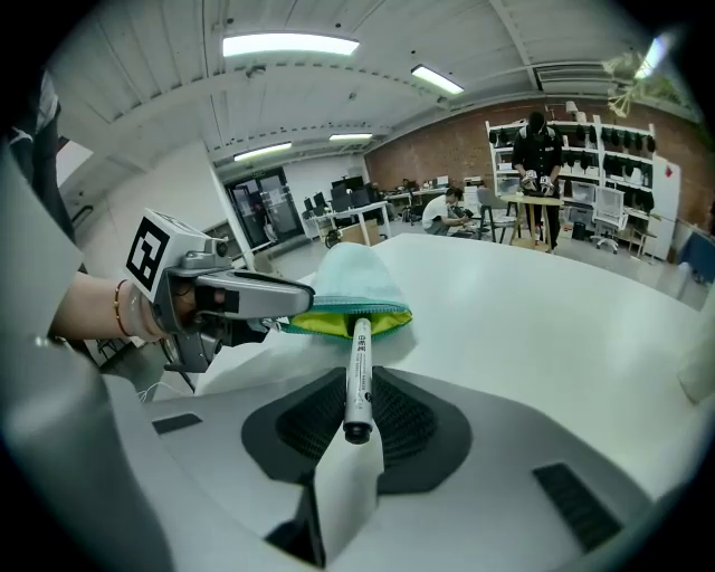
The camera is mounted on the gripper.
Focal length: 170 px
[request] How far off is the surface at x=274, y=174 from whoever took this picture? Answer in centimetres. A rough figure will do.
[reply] 432 centimetres
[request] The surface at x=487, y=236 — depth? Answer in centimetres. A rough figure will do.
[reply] 229 centimetres
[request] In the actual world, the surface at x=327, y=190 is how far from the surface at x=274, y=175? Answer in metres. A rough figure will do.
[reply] 1.75 metres
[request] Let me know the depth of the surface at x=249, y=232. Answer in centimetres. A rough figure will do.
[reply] 448 centimetres
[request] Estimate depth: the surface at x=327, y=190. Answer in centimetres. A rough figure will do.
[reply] 505 centimetres
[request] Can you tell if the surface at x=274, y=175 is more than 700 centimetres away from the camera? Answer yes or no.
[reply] no
